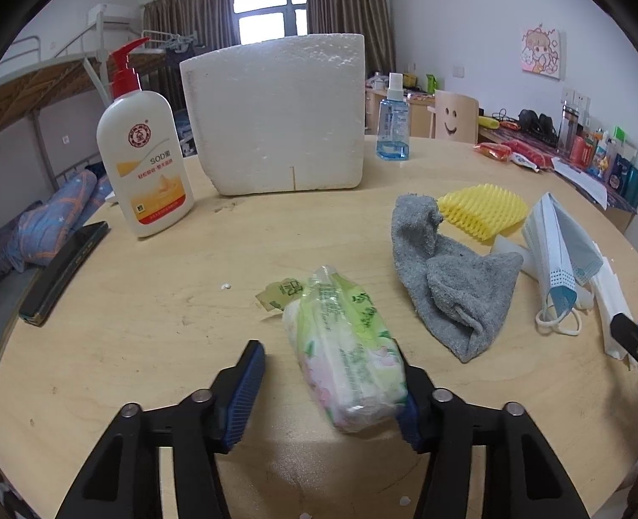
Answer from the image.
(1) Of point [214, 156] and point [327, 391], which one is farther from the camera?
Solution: point [214, 156]
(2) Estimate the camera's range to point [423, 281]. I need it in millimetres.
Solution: 132 mm
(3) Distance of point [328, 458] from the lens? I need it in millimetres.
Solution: 83 mm
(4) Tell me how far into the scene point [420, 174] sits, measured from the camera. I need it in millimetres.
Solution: 299 mm
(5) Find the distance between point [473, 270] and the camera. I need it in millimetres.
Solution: 133 mm
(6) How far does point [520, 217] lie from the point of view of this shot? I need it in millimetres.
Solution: 199 mm
